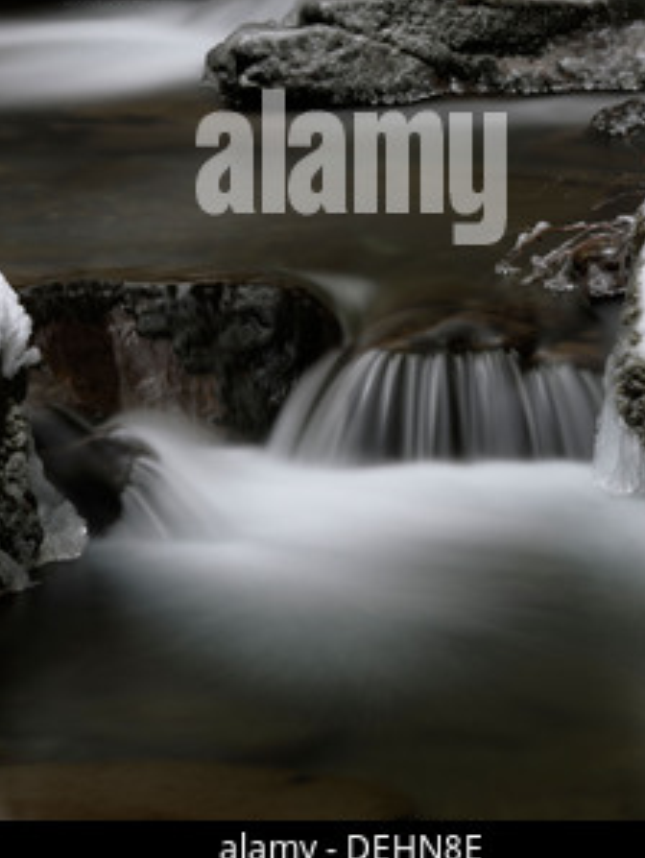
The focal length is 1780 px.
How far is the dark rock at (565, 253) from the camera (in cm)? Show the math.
Edges: (496, 265), (630, 264)
True span ≈ 37.6 cm
Apparent span = √((630 − 496)² + (265 − 264)²) = 134 px
Depth = focal length × true span / apparent span = 1780 × 37.6 / 134 = 499.5 cm
